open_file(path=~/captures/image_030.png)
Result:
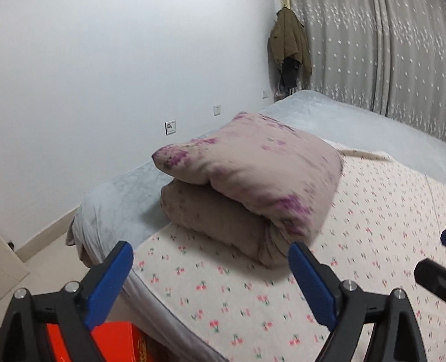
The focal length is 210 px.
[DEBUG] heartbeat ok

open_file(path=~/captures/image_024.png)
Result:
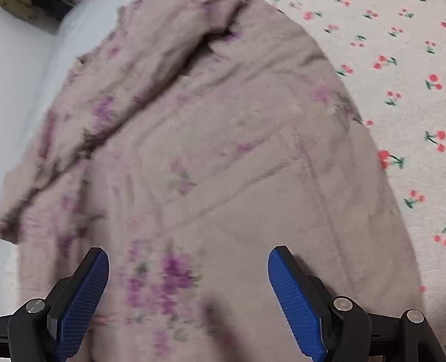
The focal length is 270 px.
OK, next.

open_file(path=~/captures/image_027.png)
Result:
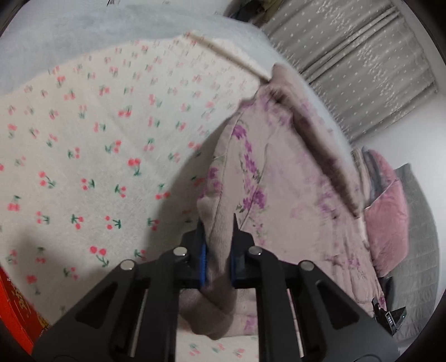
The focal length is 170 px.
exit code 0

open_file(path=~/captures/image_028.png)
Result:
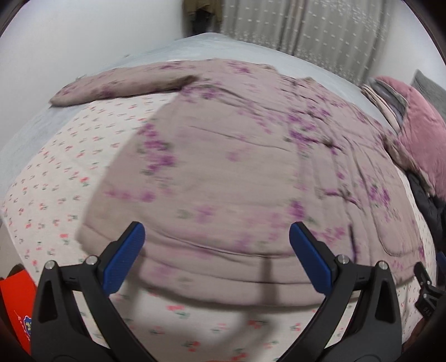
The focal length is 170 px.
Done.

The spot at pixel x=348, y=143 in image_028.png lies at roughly 29.7 cm from the camera.
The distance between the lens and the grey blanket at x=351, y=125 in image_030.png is 91.5 cm.
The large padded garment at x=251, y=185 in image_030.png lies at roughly 24.6 cm from the camera.
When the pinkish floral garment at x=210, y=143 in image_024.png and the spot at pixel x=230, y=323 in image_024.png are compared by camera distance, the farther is the pinkish floral garment at x=210, y=143 in image_024.png.
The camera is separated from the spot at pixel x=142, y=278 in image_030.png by 26.6 cm.
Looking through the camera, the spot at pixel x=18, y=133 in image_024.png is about 141.6 cm away.
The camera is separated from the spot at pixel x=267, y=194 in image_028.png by 18.5 cm.
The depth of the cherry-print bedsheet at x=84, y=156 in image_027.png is 11.4 cm.
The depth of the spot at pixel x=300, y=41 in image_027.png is 149.7 cm.
